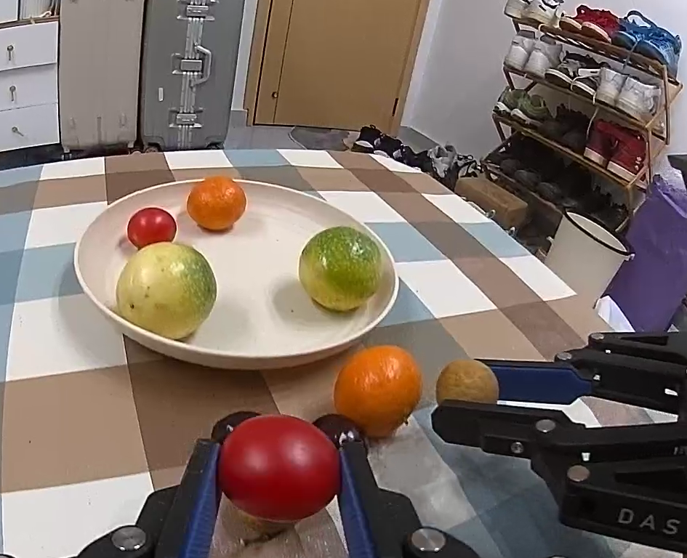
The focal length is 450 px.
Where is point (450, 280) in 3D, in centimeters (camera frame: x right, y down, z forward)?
(9.3, 0.0, 38.1)

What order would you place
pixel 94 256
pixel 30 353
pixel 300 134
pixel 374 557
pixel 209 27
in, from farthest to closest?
1. pixel 300 134
2. pixel 209 27
3. pixel 94 256
4. pixel 30 353
5. pixel 374 557

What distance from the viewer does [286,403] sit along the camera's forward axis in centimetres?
22.8

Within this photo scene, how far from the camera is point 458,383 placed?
0.198 meters

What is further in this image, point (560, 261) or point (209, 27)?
point (209, 27)

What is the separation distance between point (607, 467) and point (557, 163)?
74.16 inches

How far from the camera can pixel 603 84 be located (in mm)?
1305

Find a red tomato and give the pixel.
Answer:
[278, 477]

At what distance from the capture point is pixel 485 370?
20.0cm

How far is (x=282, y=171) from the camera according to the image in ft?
1.653

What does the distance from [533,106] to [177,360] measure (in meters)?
1.882

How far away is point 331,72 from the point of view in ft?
8.570

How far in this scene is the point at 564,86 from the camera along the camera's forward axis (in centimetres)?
145.5

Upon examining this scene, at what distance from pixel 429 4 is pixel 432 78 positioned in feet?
1.743

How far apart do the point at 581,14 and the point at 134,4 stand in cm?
180.0

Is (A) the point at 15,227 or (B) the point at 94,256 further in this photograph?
(A) the point at 15,227

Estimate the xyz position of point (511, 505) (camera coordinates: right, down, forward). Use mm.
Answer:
(93, 115, 203)

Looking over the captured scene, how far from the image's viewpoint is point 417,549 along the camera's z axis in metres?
0.070
